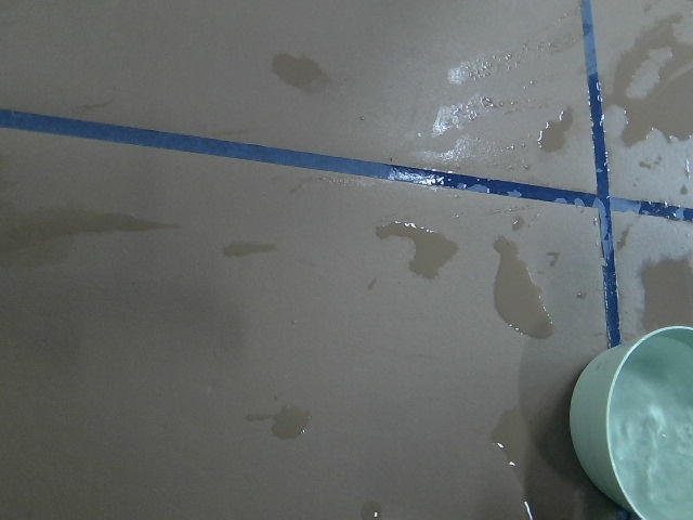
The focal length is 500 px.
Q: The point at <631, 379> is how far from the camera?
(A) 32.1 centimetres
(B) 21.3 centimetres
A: A
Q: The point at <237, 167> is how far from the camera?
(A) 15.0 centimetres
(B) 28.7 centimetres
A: B
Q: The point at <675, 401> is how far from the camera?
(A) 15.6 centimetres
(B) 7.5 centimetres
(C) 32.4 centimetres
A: C
